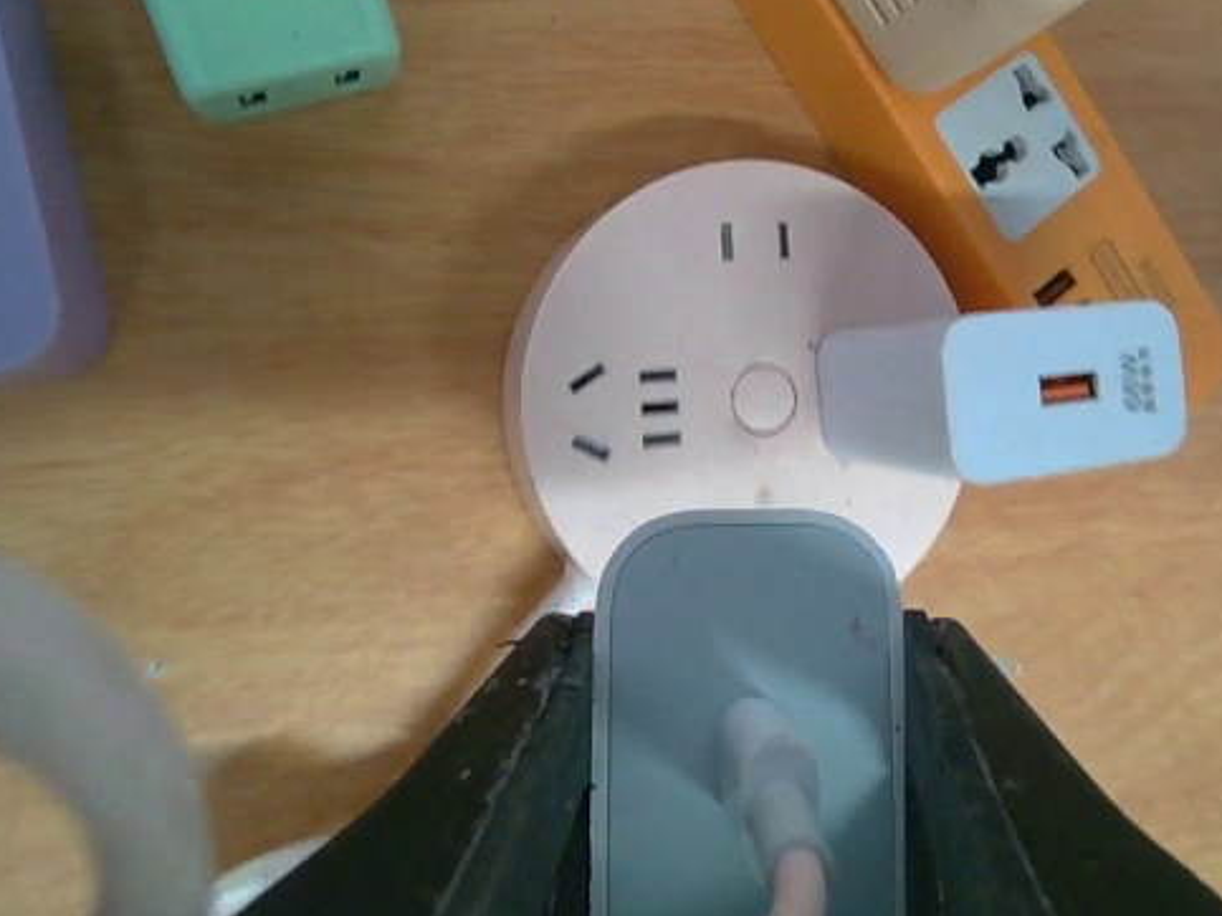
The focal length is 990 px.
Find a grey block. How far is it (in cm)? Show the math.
Pixel: (750, 598)
Edges: (593, 726), (904, 726)
Size in the image = 904 - 593 = 311 px
Real size ≈ 2.7 cm
Distance from the camera = focal length × real size / size in the image = 990 × 2.7 / 311 = 8.6 cm
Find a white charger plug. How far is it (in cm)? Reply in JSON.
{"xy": [1038, 393], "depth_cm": 16.8}
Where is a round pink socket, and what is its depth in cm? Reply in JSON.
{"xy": [664, 297], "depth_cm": 19.9}
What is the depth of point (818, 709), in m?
0.085
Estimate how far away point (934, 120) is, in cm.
22.1
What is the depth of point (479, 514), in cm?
21.2
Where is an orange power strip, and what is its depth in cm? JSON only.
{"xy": [1058, 208], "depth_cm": 23.0}
